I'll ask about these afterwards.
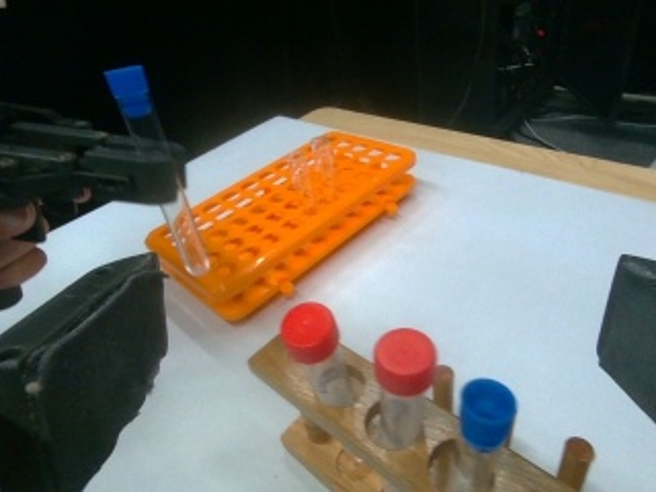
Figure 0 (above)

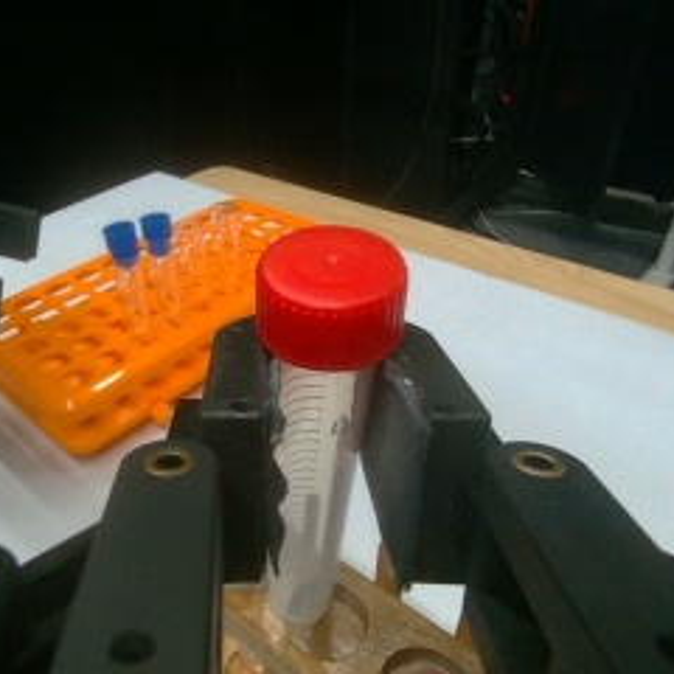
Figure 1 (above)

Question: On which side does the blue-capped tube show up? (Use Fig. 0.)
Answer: left

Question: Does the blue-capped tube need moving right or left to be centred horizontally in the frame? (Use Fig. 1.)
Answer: right

